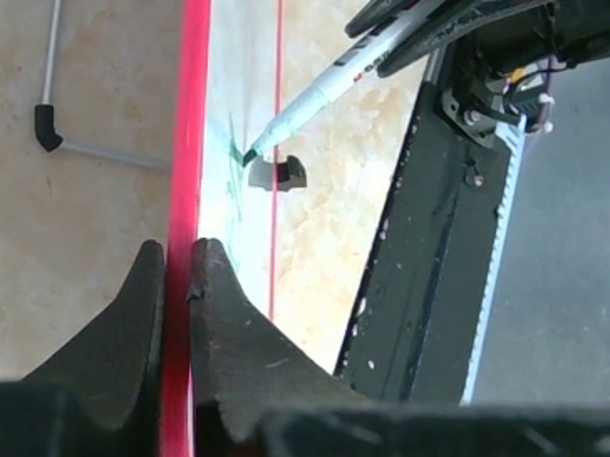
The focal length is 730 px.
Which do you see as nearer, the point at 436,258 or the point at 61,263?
the point at 61,263

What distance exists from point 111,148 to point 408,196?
255 millimetres

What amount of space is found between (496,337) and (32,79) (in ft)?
1.377

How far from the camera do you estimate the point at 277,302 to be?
0.477m

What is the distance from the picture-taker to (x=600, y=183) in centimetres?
78.0

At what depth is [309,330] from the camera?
49.1cm

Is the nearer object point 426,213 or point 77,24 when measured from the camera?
point 77,24

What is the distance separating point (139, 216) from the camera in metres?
0.413

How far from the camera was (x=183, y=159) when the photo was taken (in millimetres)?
148

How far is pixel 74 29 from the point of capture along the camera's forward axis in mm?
399

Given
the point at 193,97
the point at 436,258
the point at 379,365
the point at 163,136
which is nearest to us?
the point at 193,97

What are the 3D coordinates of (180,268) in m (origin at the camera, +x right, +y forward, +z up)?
(-0.022, 0.127, -0.007)

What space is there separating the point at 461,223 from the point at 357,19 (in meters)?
0.395

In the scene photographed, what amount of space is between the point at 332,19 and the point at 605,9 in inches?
7.59

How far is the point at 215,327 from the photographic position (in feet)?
0.319

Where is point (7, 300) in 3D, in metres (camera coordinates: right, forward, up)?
(-0.151, 0.353, -0.037)

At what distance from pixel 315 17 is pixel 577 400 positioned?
0.404 metres

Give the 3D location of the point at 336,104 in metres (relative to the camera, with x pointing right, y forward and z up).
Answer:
(0.021, 0.541, 0.092)

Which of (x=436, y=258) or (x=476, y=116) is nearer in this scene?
(x=436, y=258)

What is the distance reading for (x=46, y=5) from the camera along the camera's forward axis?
1.272ft

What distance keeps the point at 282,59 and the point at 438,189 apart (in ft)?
0.572

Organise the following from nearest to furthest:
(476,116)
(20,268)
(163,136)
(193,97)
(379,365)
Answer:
(193,97) < (20,268) < (163,136) < (379,365) < (476,116)

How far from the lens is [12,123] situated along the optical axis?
0.365 m
